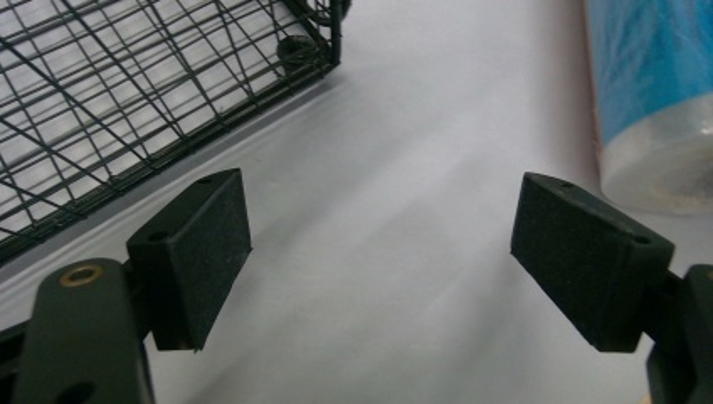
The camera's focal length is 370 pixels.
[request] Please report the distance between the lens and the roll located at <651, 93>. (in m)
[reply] 0.096 m
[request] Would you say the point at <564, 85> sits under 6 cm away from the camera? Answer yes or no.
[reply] no
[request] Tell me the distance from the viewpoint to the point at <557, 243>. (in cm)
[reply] 8.4 cm
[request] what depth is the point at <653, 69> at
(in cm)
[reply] 9.8 cm
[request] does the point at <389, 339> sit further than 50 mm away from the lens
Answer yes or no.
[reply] yes
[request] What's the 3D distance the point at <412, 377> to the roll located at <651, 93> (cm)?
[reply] 10.3 cm
